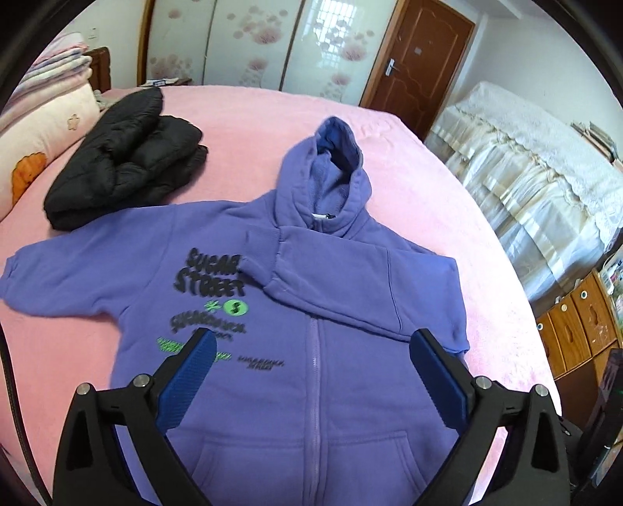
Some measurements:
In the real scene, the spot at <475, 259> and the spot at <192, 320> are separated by 58cm, point to point.
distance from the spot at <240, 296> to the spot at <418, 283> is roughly 28cm
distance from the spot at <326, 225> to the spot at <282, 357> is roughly 23cm
